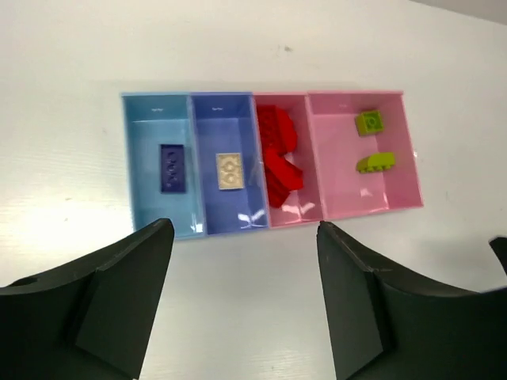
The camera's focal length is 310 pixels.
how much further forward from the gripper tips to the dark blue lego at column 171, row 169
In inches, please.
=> 7.5
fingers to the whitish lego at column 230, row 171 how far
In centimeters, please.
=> 27.2
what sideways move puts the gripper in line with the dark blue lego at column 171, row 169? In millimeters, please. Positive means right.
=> -100
